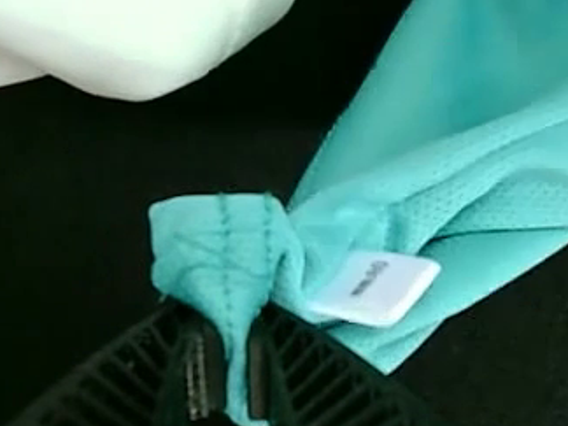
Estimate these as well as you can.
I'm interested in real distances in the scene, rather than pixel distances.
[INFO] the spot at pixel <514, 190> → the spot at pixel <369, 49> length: 4.7 centimeters
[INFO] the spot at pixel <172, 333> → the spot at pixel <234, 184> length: 7.1 centimeters
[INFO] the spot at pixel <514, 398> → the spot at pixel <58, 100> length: 13.1 centimeters
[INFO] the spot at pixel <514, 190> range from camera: 14.8 centimeters
